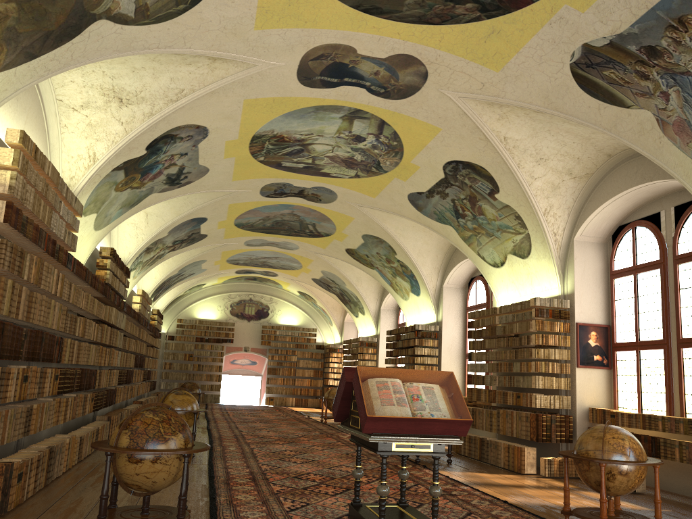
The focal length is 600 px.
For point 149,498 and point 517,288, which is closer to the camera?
point 149,498

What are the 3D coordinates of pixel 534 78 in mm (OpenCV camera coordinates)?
(3220, -3286, 10215)

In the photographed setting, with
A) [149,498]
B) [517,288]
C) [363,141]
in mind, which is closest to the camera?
[149,498]

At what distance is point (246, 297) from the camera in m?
37.5

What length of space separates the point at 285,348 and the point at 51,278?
2814 centimetres

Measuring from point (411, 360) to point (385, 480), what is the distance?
14461 mm

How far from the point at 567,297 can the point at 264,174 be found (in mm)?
8741

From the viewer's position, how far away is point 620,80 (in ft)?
30.6

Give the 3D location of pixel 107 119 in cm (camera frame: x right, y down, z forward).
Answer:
(-445, -284, 1117)

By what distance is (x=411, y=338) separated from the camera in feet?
71.1

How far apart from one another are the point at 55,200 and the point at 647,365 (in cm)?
1166

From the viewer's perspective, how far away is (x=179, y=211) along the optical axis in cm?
1870

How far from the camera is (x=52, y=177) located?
9190 mm

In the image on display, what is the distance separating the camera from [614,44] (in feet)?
28.8

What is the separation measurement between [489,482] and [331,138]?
332 inches

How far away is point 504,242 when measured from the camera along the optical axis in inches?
609

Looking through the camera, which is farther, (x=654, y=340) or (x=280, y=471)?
(x=654, y=340)

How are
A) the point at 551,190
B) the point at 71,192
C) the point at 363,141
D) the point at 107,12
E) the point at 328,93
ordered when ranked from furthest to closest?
the point at 363,141 > the point at 551,190 > the point at 328,93 > the point at 71,192 > the point at 107,12

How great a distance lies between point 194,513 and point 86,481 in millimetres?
2785

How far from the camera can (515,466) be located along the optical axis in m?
12.9

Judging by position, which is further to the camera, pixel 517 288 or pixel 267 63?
pixel 517 288

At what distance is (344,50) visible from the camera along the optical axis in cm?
1050

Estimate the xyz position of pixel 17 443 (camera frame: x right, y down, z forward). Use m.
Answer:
(-6.01, 3.15, 10.95)
